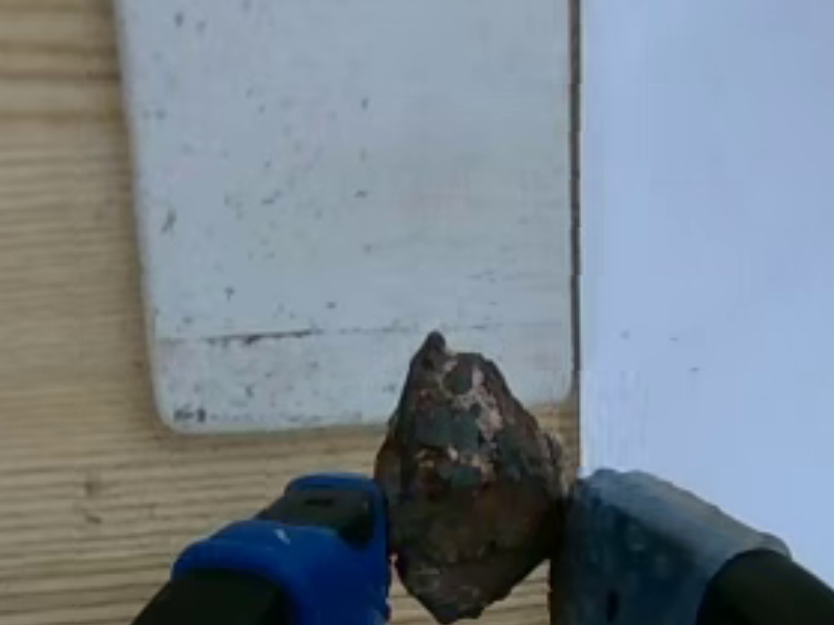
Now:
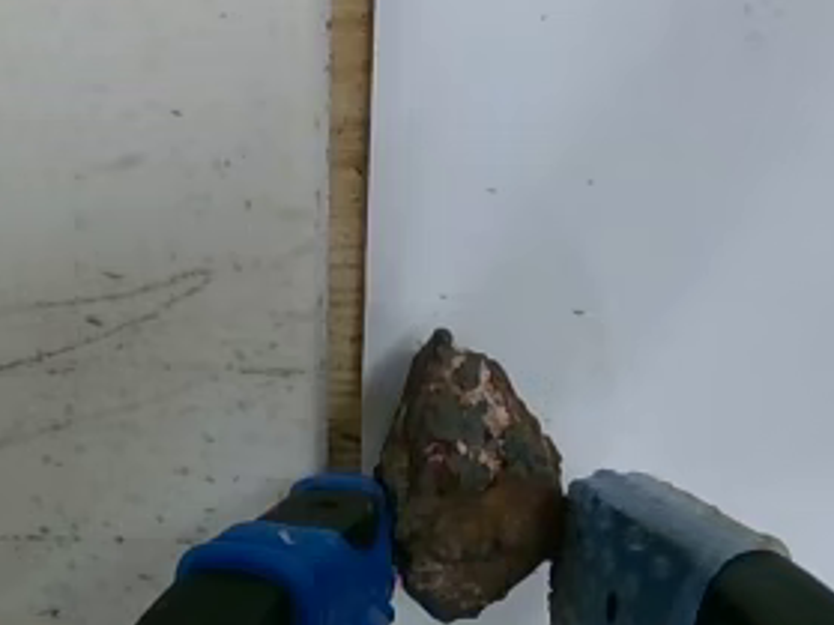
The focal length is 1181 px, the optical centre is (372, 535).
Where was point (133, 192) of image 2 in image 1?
[458, 85]
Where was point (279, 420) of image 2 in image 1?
[540, 235]
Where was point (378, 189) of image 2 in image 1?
[582, 97]
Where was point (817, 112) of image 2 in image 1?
out of view
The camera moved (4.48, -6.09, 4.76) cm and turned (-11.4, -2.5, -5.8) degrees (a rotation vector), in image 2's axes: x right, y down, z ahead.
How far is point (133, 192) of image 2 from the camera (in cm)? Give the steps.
Match in image 1: (458, 85)
Lens distortion: small
Corrected for the turn = (458, 85) rotated by (11.4, 2.5, 5.8) degrees = (585, -198)
Shift in x = 585 − 133 = 452 px
Pixels from centre = 585 − 372 = 213 px
Depth = (focal length × move right − pixels from centre × move ahead) ÷ shift = (1181 × 4.48 − 213 × 4.76) ÷ 452 = (5290.88 − 1013.88) ÷ 452 = 4277 ÷ 452 = 9.5 cm
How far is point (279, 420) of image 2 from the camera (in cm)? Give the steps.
Match in image 1: (540, 235)
Lens distortion: small
Corrected for the turn = (540, 235) rotated by (11.4, 2.5, 5.8) degrees = (652, -12)
Shift in y = -12 − 420 = -432 px
Pixels from centre = -12 − 535 = -547 px
Depth = (focal length × move down − pixels from centre × move ahead) ÷ shift = (1181 × (-6.09) − (-547) × 4.76) ÷ (-432) = (-7192.29 − (-2603.72)) ÷ (-432) = -4588.57 ÷ (-432) = 10.6 cm
